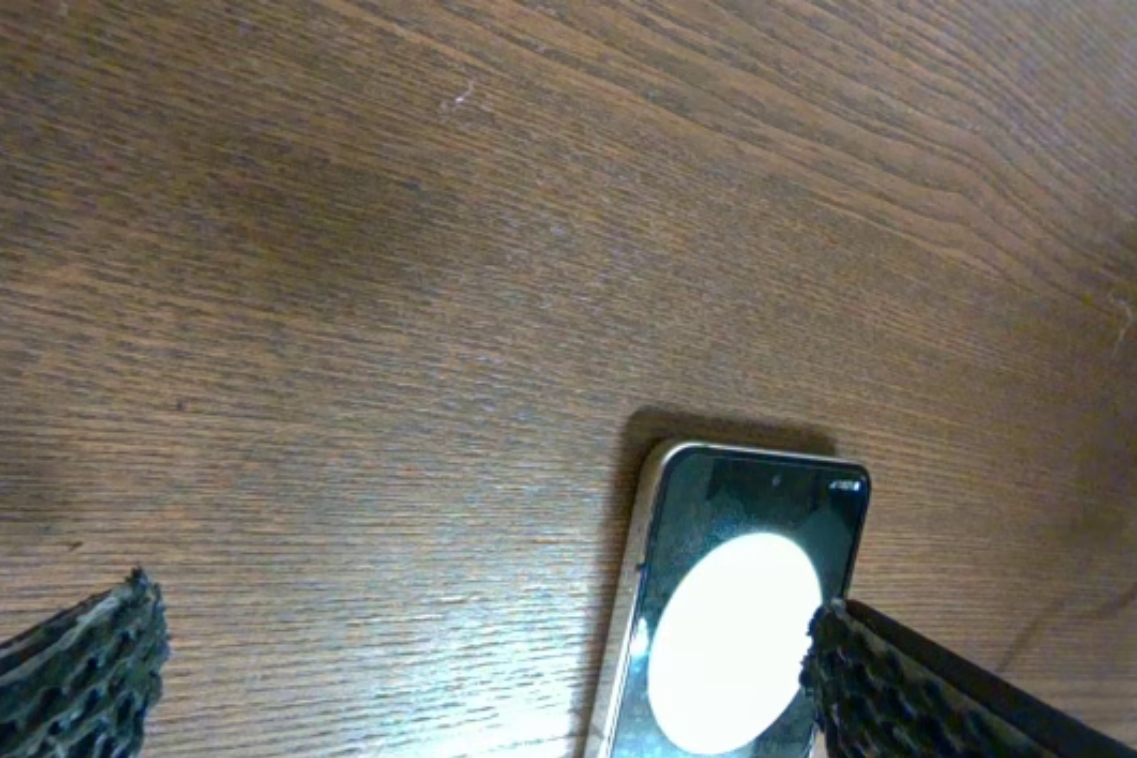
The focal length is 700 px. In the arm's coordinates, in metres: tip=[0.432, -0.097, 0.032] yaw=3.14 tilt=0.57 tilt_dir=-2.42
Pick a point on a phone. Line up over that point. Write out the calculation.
Phone: pixel (748, 514)
Going straight down, the gripper lands at: (396, 542)
Error right in the image ≈ 0.084 m
Error up in the image ≈ -0.002 m
Image right, in the arm's axes = (cos(yaw), sin(yaw)) = (cos(3.14), sin(3.14)) = (-1.000, 0.002)
Image up, in the arm's axes = (-sin(yaw), cos(yaw)) = (-0.002, -1.000)
Move = error right * image right + error up * image up = 0.084 * (-1.000, 0.002) + (-0.002) * (-0.002, -1.000) = (-0.084, 0.002) m
New position = tip + move = (0.432, -0.097) + (-0.084, 0.002) = (0.348, -0.095) m
Distance to move = sqrt((-0.084)^2 + 0.002^2) = 0.084 m
Lined up before the move (within 0.02 m)? 0.084 >= 0.02, so no
